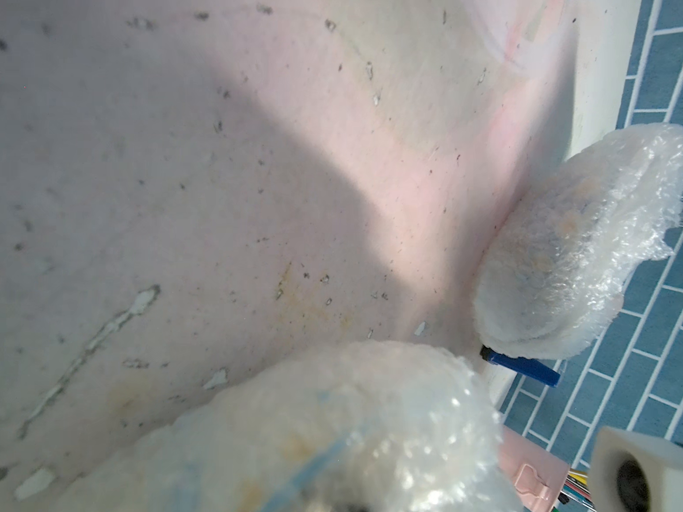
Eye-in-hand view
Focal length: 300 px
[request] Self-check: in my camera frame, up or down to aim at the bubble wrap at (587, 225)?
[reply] up
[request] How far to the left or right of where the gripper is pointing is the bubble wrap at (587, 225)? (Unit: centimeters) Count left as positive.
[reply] -17.7
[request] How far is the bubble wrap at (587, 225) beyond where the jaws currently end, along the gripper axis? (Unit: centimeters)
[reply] 11.9
